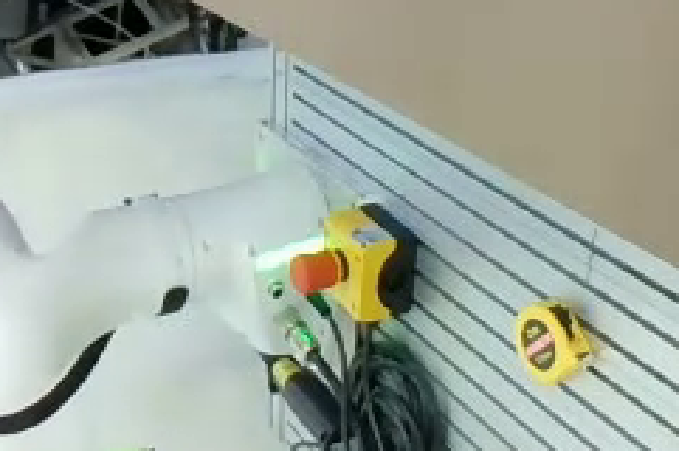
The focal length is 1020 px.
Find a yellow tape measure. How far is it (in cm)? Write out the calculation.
Position in the image: (553, 348)
Opposite edges: (533, 306), (568, 376)
Size in pixels = sqrt((568 - 533)^2 + (376 - 306)^2) = 78 px
Real size: about 5.8 cm
Depth = focal length * real size / size in pixels = 1020 * 5.8 / 78 = 75.8 cm
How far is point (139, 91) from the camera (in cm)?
211.8
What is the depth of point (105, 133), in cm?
204.2
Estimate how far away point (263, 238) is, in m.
0.97
